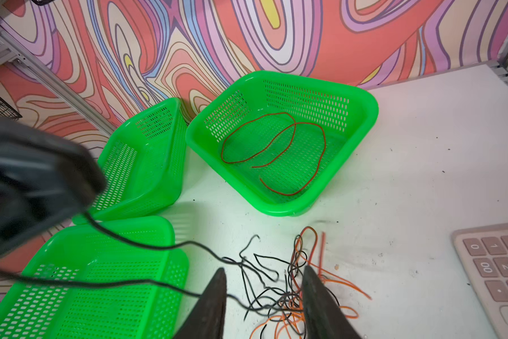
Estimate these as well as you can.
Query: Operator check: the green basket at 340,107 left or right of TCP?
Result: Right.
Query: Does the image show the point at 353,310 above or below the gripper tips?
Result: Below.
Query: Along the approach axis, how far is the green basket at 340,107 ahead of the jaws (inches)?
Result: 12.5in.
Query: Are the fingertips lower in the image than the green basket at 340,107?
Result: Yes.
